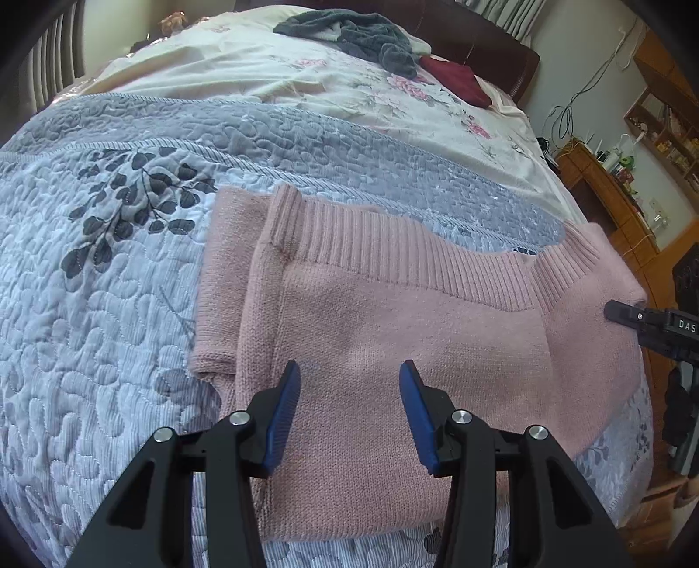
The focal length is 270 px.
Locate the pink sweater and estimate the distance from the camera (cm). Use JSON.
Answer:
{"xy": [393, 332], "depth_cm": 19.6}

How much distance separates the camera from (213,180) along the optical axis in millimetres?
225

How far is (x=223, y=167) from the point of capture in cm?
23.5

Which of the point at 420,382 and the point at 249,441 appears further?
the point at 420,382

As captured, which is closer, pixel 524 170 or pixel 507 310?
pixel 507 310

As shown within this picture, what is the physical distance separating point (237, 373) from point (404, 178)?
1.152ft

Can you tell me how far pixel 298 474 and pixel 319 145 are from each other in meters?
0.35

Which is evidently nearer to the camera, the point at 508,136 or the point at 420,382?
the point at 420,382

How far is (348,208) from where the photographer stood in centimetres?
24.2

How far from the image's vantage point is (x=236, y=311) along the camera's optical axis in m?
0.15

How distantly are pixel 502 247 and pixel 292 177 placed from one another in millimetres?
313

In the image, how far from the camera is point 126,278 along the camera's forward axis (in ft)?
0.49

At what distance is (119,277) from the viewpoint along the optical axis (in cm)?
14.7

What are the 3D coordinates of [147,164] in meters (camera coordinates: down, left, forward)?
(-0.130, 0.197, 0.181)

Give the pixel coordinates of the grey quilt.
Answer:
(109, 306)

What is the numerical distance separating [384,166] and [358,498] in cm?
39.3

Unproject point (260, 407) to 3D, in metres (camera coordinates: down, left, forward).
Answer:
(0.038, 0.031, 0.083)

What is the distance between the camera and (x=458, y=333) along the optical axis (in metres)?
0.21

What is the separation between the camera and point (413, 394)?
0.316 feet
